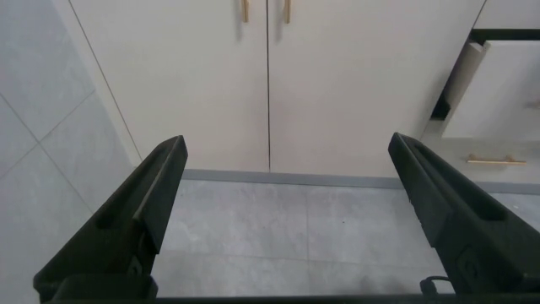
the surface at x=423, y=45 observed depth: 0.57 m
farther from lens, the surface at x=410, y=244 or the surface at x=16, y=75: the surface at x=410, y=244
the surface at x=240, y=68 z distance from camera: 0.63 m
